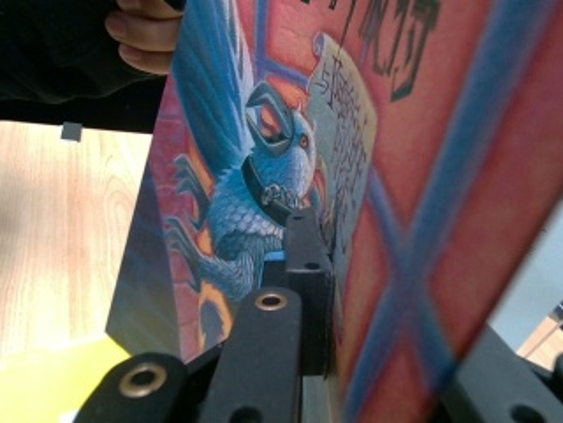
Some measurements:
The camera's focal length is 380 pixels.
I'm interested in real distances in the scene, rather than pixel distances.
Input: What's the spatial distance between the point at (29,346) and the point at (298,148)? Tell me briefly.
Output: They're about 9.8 inches apart.
Input: Tell me the distance from the viewpoint to the point at (203,60). Tell me briefly.
Output: Maybe 5.6 inches.
Input: Is the point at (270,175) more than 3 inches from where the picture was taken? True or false?
Output: true
Input: I want the one farther from the camera, the point at (298,148) or the point at (74,284). Tell me briefly.
Output: It would be the point at (74,284).
Input: I'd like to know which is nearer the camera: the point at (213,81) or the point at (29,346). Tell me briefly.
Output: The point at (213,81) sits closer.
